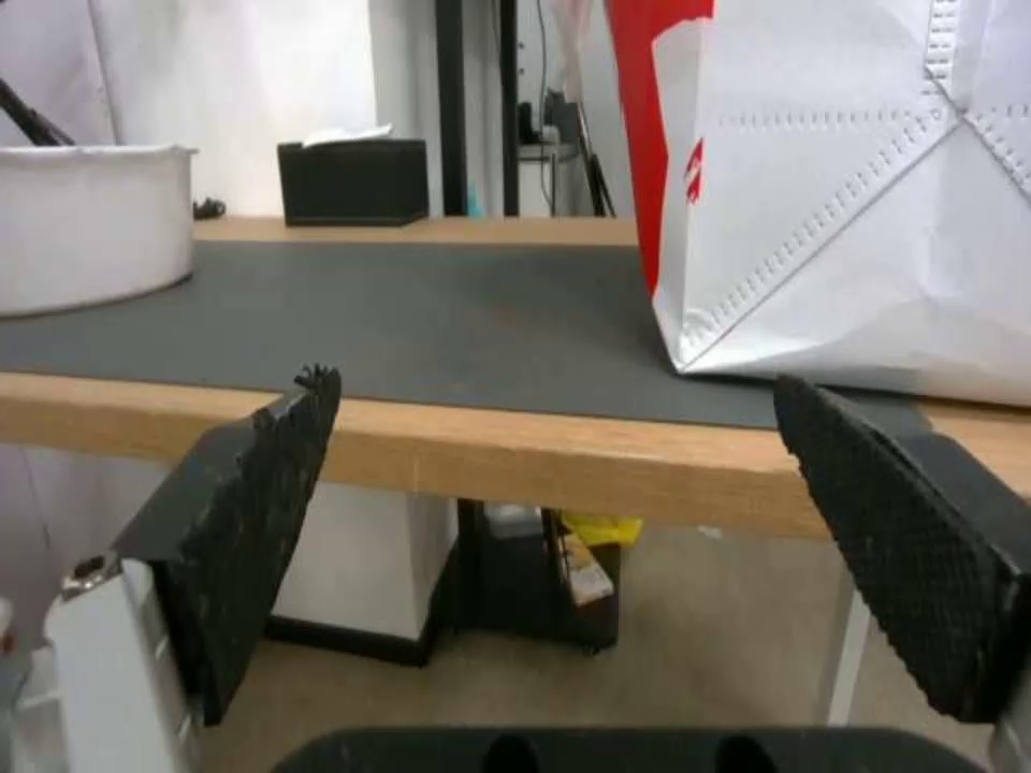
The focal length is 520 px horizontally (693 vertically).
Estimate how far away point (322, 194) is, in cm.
79.1
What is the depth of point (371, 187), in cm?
77.3
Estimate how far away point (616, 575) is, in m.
1.300
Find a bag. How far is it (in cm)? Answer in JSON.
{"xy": [832, 148], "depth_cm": 21.8}
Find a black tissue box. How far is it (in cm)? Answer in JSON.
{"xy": [366, 180], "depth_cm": 77.2}
